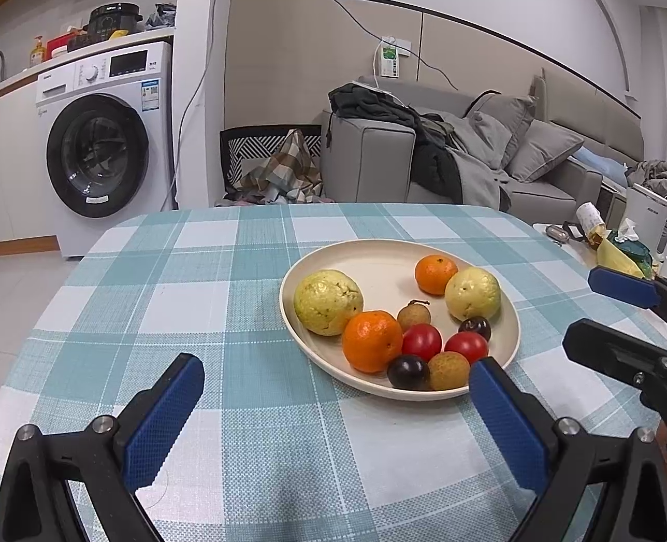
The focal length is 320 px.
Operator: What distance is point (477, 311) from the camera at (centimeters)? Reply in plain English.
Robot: The camera is separated from point (477, 311) by 23.0 cm.
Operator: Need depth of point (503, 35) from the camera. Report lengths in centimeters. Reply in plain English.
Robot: Seen from the camera, point (503, 35) lies at a depth of 135.3 cm.
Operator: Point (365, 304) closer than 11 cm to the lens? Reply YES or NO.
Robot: NO
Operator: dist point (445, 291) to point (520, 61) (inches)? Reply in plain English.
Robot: Point (520, 61) lies at a distance from point (445, 291) of about 83.3 in.
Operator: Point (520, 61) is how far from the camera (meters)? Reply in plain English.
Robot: The depth of point (520, 61) is 1.447 m.
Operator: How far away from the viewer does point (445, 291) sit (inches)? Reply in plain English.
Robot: Point (445, 291) sits 9.9 in from the camera.
